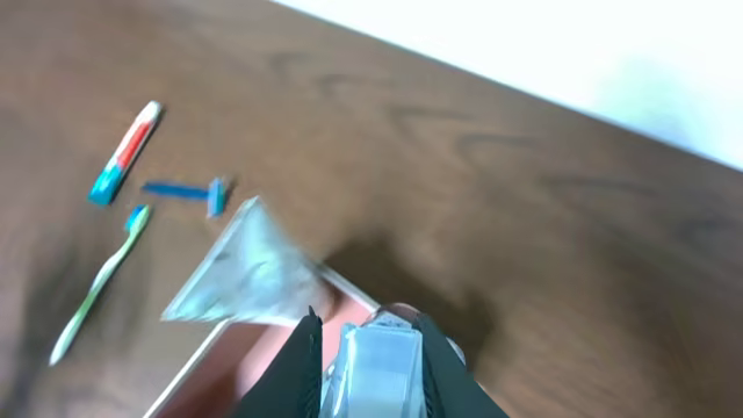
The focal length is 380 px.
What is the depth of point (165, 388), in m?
0.38
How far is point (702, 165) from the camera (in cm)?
39.7
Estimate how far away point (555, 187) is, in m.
0.41
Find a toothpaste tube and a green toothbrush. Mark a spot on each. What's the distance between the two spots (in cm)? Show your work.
Toothpaste tube: at (107, 185), depth ≈ 46.9 cm
Green toothbrush: at (135, 225), depth ≈ 44.6 cm
Offset across the image ≈ 7.0 cm
Depth offset = 46.9 − 44.6 = 2.3 cm
Distance = √(offset across the image² + depth offset²) = √(7.0² + 2.3²) = 7.4 cm
